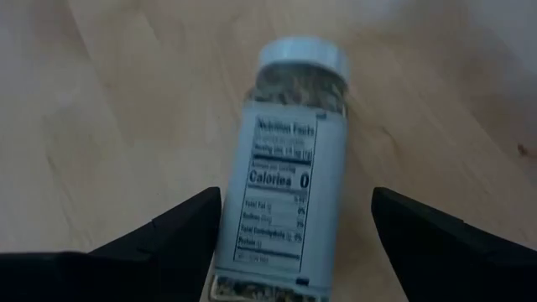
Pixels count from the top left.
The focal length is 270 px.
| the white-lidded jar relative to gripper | left 0.002m / up 0.017m / back 0.008m |
